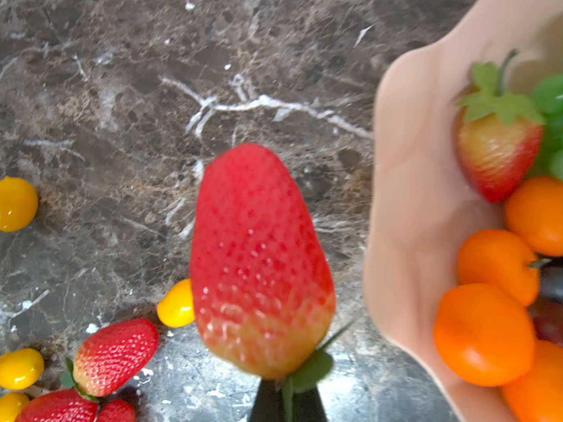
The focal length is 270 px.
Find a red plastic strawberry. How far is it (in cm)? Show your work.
Position in the image: (501, 129)
Edge pixels: (472, 70), (519, 183)
Span in the image = √((519 - 472)² + (183 - 70)²) = 122 px
Real span ≈ 6.4 cm
Distance = focal length × real span / span in the image = 270 × 6.4 / 122 = 14.2 cm
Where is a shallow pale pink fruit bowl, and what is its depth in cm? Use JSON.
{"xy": [541, 5], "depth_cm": 13.8}
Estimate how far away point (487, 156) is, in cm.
14.5
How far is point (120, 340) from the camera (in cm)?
19.2
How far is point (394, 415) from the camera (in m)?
0.19
